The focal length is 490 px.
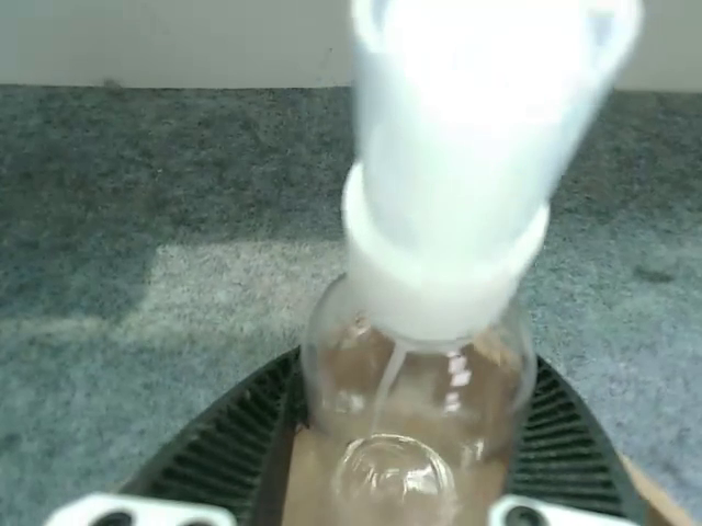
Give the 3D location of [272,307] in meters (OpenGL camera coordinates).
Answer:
(-0.034, -0.016, -0.187)

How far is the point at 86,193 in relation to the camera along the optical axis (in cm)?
21.0

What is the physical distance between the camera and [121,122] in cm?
23.5

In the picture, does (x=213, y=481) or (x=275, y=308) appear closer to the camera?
(x=213, y=481)

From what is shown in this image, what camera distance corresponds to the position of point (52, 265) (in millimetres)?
189

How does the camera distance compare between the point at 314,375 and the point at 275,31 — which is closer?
the point at 314,375

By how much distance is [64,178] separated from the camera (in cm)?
21.3

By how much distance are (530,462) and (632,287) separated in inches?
5.73

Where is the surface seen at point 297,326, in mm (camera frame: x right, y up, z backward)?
(-24, -23, -183)

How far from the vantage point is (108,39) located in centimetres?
23.1

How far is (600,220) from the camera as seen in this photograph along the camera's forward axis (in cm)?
22.4

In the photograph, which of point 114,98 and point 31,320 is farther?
point 114,98

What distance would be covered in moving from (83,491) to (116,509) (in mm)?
101

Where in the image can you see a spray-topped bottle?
(411, 366)

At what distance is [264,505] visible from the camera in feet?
0.27

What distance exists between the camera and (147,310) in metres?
0.18

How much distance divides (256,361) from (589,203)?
0.541 feet

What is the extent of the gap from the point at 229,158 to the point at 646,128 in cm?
21.5
